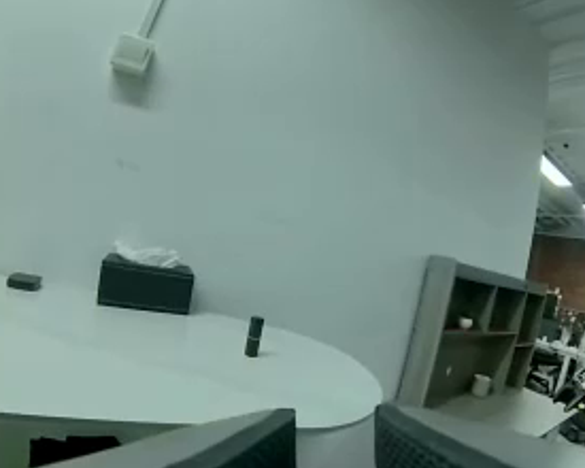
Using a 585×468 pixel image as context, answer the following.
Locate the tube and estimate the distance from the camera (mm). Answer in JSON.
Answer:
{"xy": [254, 339], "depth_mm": 563}

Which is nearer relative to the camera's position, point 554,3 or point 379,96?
point 379,96

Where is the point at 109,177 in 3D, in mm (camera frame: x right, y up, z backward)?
(-451, 142, -754)

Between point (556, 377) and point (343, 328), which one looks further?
point (556, 377)

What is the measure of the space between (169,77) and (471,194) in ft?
4.046

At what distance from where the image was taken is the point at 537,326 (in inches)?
54.32

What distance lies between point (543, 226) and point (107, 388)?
553.9 cm

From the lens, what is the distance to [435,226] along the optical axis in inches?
46.98

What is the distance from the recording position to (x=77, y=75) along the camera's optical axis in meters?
0.703

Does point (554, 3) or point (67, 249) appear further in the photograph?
point (554, 3)

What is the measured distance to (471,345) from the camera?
130.4cm

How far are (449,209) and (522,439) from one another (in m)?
1.315

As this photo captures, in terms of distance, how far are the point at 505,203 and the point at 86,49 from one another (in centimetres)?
175.8

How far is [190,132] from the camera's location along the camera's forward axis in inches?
32.58

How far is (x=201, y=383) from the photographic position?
42.5 centimetres

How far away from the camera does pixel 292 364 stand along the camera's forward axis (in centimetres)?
56.1

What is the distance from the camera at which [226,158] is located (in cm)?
87.0

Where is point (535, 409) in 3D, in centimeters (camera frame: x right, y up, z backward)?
(117.1, -85.8, -115.8)
